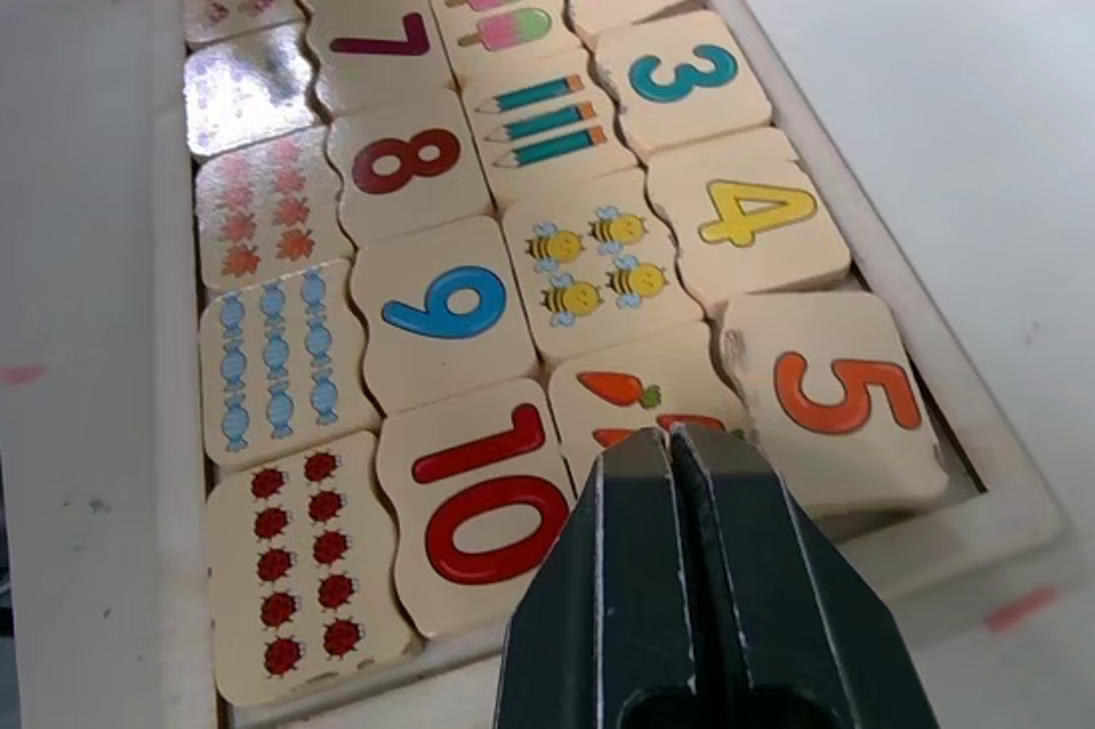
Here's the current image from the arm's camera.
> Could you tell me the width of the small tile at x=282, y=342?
approx. 0.028 m
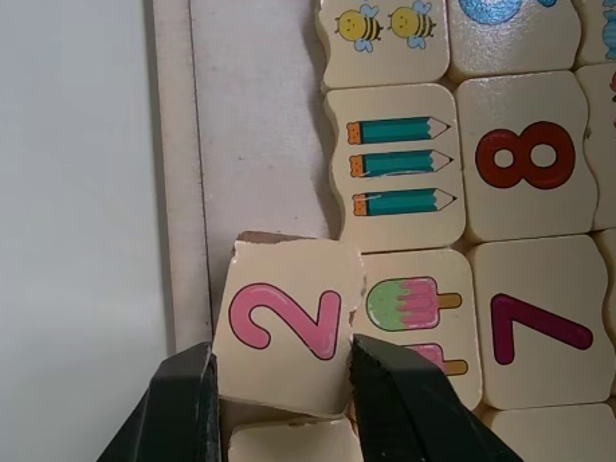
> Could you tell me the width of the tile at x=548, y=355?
approx. 0.027 m
